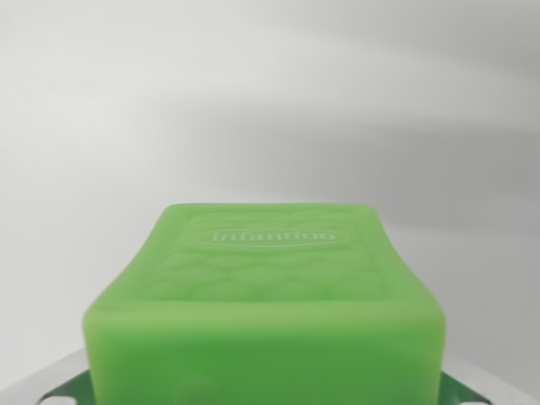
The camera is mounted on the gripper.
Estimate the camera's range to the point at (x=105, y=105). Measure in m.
about 0.234 metres
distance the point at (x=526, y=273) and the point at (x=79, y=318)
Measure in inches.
about 10.8 inches
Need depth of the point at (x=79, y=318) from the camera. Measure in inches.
about 10.6 inches
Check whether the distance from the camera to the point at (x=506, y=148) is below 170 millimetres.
no
